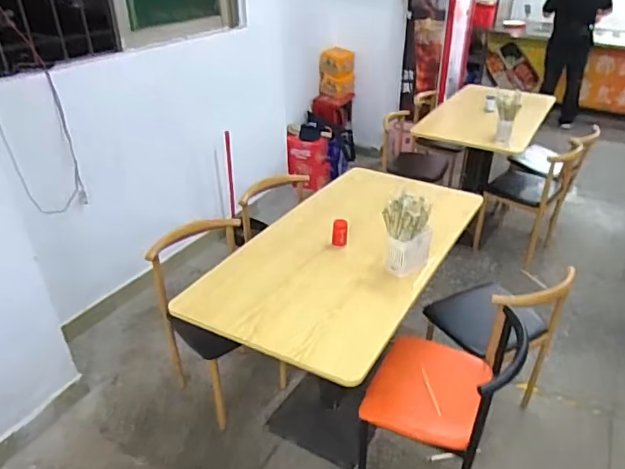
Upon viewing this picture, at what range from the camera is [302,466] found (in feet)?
5.579

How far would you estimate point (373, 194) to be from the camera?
5.880ft

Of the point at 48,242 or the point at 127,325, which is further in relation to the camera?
the point at 127,325

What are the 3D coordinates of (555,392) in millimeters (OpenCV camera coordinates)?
(995, 646, 1980)

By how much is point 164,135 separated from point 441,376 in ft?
5.564

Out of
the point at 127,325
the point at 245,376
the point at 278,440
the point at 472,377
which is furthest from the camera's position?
the point at 127,325

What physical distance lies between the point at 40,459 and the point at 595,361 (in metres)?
2.204

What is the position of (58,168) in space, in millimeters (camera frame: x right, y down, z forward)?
(-899, -229, 1909)

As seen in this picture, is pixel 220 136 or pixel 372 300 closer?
pixel 372 300

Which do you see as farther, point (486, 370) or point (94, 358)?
point (94, 358)

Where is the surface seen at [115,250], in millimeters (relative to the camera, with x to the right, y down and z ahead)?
(-833, 72, 2237)

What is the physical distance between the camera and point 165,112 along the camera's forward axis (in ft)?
8.041

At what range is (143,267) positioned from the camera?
7.930ft

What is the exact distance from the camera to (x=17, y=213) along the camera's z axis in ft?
5.576

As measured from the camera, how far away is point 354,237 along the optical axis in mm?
1658

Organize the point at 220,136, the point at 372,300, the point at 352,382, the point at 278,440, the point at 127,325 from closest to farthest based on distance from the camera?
1. the point at 352,382
2. the point at 372,300
3. the point at 278,440
4. the point at 127,325
5. the point at 220,136

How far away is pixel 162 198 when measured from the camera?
246.8cm

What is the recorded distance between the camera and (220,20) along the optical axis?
8.538 ft

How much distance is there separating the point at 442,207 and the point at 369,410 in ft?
2.571

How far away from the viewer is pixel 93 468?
5.509 feet

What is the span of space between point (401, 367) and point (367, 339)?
1.209ft

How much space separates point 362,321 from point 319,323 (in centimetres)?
11.1

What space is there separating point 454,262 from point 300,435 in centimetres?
135.9
